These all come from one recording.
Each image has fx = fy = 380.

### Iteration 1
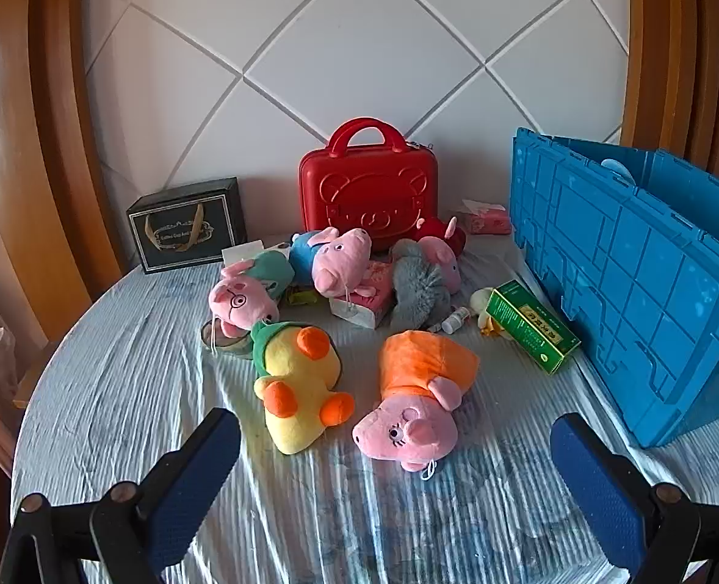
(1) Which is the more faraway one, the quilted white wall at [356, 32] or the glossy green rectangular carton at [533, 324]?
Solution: the quilted white wall
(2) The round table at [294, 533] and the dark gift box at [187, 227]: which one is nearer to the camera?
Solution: the round table
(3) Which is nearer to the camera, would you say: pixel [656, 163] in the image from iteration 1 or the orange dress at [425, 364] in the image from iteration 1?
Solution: the orange dress at [425, 364] in the image from iteration 1
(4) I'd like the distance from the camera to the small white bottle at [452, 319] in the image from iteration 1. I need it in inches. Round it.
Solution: 24 inches

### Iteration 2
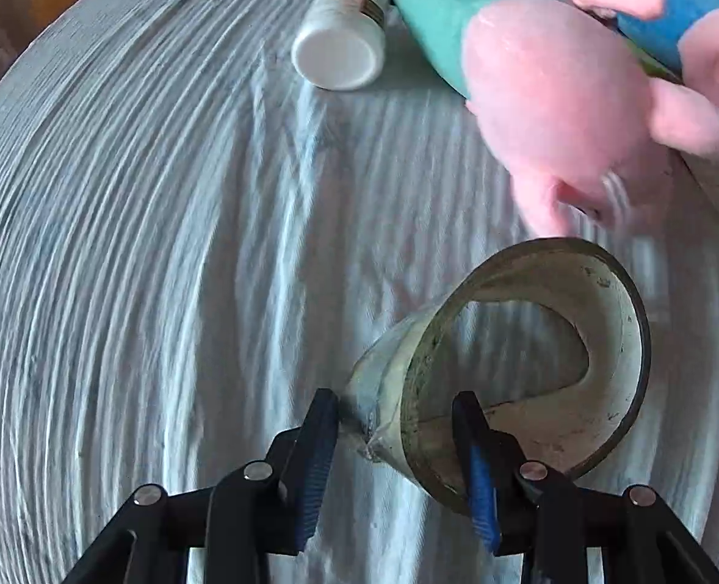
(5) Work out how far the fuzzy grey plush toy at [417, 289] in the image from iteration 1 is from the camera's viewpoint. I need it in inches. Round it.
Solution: 25 inches

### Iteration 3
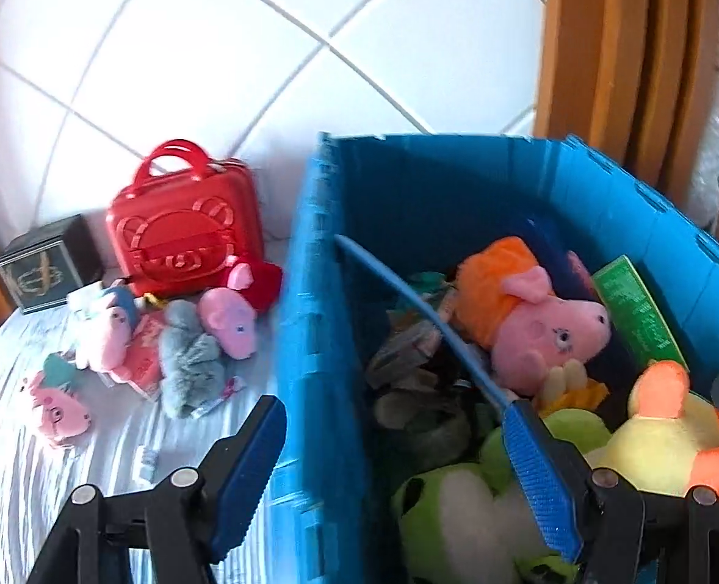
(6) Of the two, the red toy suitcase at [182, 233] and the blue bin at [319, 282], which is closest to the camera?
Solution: the blue bin
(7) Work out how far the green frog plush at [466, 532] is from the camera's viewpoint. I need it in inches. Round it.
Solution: 8 inches
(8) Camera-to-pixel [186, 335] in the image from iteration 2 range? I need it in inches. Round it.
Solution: 6 inches
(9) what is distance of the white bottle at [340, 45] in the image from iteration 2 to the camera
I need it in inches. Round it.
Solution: 6 inches
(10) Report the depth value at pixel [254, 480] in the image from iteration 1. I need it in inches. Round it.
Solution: 16 inches
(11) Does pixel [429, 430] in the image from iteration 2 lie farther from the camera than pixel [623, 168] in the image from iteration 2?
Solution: yep
